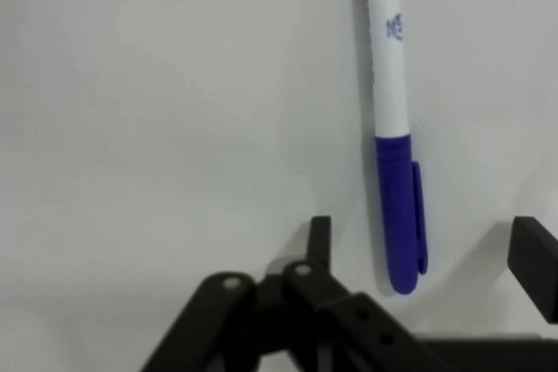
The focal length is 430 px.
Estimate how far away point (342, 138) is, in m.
0.157
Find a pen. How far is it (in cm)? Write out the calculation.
Location: (392, 117)
Edges: (375, 136), (410, 132)
Size in pixels = √((410 - 375)² + (136 - 132)²) = 35 px
Physical size ≈ 1.2 cm
Depth = focal length × physical size / size in pixels = 430 × 1.2 / 35 = 14.7 cm
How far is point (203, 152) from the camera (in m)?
0.157
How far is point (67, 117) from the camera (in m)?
0.151
